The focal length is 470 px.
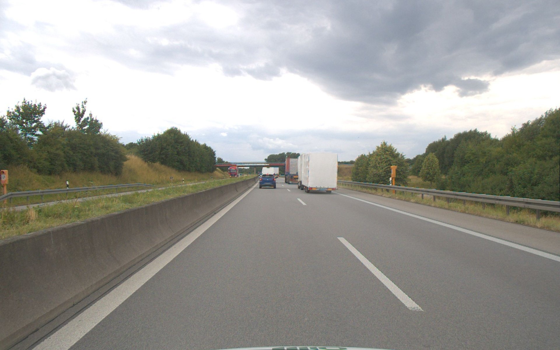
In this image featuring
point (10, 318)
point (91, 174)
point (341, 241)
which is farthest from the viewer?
point (91, 174)

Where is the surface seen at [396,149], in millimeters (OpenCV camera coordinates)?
(17616, -3339, 73886)

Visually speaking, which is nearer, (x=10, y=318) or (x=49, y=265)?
(x=10, y=318)

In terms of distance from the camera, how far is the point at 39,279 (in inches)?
193

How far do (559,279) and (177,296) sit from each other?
556cm

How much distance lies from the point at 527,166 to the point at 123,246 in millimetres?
46590

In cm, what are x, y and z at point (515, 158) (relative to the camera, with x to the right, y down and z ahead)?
(2488, -144, 5073)

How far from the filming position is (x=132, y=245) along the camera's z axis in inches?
318

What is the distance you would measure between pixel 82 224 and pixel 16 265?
171cm

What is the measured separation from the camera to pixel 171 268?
7606mm

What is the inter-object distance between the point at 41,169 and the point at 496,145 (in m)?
61.1

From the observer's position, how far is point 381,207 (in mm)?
21889

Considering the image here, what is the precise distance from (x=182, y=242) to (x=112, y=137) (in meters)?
62.6

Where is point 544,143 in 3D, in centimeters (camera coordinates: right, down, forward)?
(2890, -299, 5229)

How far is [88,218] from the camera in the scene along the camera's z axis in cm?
719

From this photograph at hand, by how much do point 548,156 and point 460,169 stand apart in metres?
12.5

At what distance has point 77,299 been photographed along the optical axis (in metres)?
5.44

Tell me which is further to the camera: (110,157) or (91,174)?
(110,157)

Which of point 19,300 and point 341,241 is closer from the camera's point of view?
point 19,300

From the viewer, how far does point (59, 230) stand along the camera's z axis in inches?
218

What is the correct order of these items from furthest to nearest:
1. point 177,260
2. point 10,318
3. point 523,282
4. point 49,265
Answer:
1. point 177,260
2. point 523,282
3. point 49,265
4. point 10,318

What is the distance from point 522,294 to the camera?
6.09 metres

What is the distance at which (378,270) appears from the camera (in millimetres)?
7547
